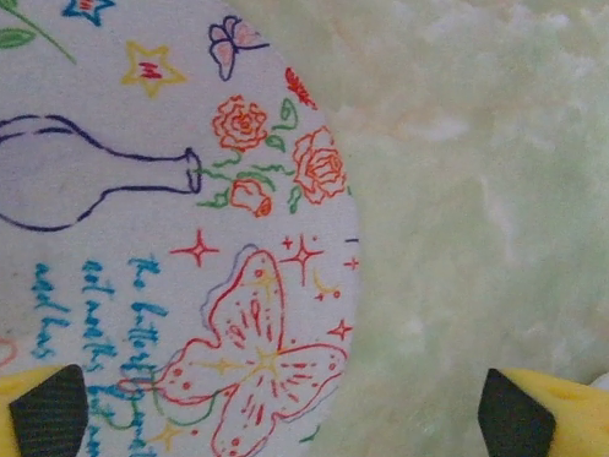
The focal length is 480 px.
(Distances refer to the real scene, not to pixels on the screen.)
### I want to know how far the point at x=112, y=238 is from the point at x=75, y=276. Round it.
That's roughly 1 cm.

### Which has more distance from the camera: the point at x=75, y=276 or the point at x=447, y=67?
The point at x=447, y=67 is deeper.

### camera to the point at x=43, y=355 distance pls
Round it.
Maybe 11 cm.

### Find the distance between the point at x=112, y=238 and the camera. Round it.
11 cm from the camera.

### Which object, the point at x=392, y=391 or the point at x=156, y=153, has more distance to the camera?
Farther: the point at x=392, y=391

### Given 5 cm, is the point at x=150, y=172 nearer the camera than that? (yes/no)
No.

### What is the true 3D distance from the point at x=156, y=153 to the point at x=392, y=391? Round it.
They're about 12 cm apart.

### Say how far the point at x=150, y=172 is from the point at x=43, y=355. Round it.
Somewhere around 5 cm.

